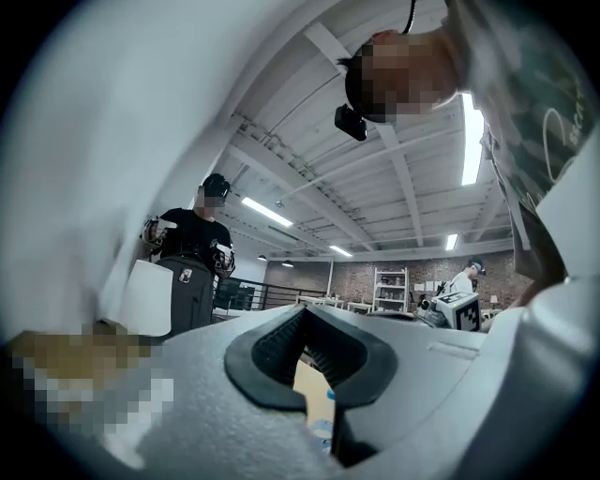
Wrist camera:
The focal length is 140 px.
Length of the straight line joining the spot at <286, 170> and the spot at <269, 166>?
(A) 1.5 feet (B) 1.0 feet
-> B
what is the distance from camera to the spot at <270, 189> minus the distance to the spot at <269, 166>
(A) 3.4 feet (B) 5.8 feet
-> A
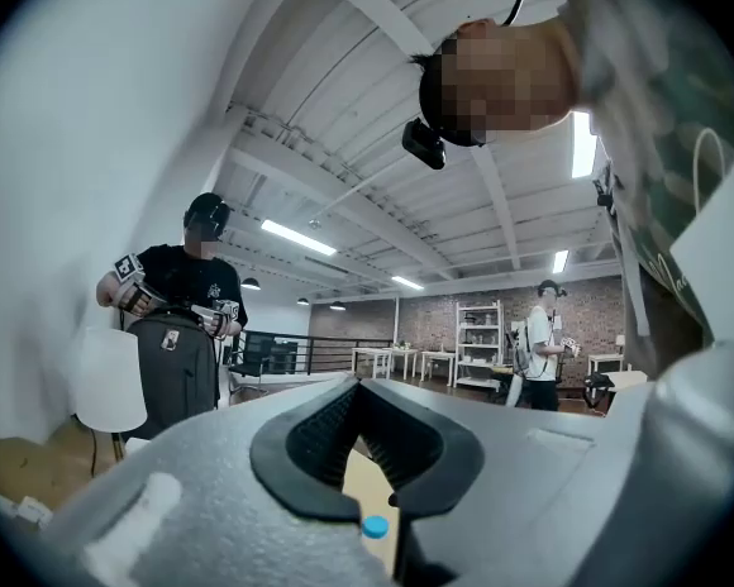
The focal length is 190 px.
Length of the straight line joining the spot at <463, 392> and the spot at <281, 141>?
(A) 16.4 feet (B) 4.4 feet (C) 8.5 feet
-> A
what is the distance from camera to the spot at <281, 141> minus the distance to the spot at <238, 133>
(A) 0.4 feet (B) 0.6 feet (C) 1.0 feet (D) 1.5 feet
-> C
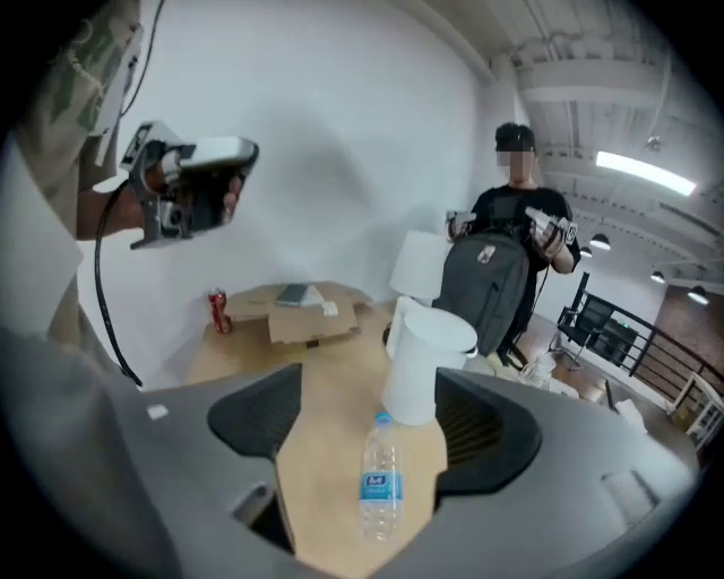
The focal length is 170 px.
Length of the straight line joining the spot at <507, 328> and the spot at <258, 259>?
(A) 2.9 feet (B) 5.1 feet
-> A
